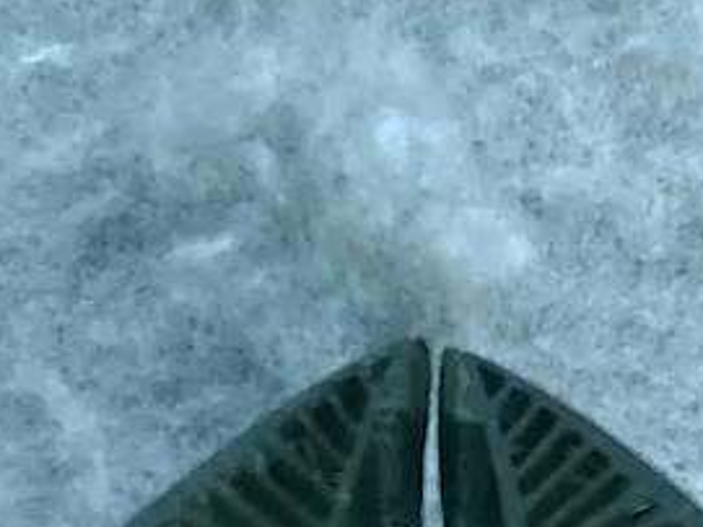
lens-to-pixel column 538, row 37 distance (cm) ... 14
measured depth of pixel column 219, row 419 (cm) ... 14
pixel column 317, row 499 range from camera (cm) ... 10
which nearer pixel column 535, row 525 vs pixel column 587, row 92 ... pixel column 535, row 525
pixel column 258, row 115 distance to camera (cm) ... 14
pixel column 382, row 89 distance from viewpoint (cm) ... 14
